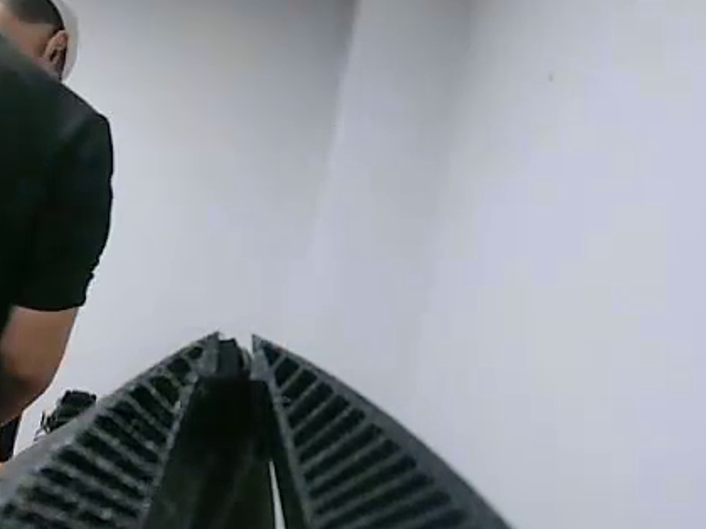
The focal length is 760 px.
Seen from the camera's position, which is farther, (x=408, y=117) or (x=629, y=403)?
(x=408, y=117)

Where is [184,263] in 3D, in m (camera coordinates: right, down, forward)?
(-0.392, -0.001, 1.757)

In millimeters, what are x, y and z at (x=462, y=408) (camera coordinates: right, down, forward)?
(174, 231, 1272)

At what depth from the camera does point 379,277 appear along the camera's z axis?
5.163 ft

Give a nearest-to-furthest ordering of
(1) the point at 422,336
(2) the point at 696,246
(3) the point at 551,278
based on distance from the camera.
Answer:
(2) the point at 696,246
(3) the point at 551,278
(1) the point at 422,336

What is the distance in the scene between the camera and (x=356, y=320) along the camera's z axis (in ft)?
5.096

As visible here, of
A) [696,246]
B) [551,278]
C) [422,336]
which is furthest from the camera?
[422,336]

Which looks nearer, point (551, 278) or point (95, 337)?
point (551, 278)

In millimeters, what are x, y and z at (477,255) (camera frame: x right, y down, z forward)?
(212, -17, 1341)

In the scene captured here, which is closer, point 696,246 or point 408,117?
point 696,246

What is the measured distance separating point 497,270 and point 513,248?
0.180 ft

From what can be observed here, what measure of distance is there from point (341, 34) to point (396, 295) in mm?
742

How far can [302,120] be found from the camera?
1.862 m

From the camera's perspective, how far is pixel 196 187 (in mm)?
1800

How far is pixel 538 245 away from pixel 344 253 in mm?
538

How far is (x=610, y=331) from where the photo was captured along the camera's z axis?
0.899 meters

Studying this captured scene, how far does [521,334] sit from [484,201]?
31.7cm

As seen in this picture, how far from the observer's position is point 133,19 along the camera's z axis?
1869 millimetres

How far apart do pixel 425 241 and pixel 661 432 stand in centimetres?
84.9

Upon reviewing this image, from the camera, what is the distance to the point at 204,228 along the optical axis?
1.781 meters

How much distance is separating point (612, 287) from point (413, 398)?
67.3cm

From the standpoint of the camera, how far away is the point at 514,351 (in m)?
1.125

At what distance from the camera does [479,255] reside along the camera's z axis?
133.2 centimetres
